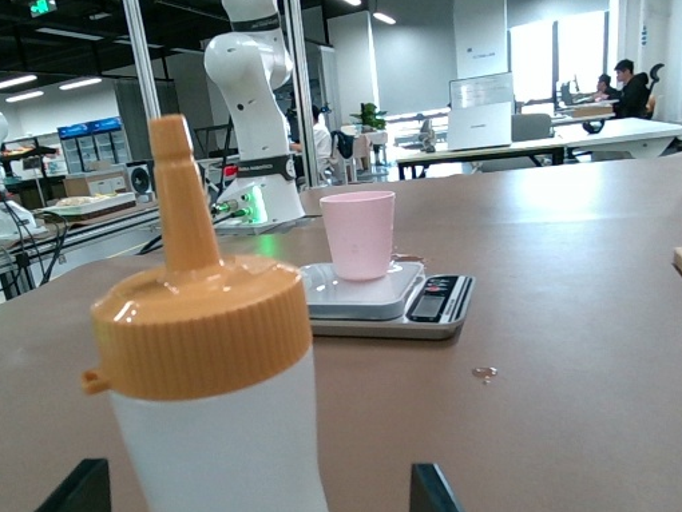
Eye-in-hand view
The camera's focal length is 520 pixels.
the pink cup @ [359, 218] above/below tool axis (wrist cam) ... Up by 8.3 cm.
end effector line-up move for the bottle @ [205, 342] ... Left by 0.8 cm; up by 5.5 cm.
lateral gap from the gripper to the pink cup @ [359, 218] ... Right by 7.2 cm.
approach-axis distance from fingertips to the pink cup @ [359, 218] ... 34.6 cm.
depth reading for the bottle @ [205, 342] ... 10.4 cm.
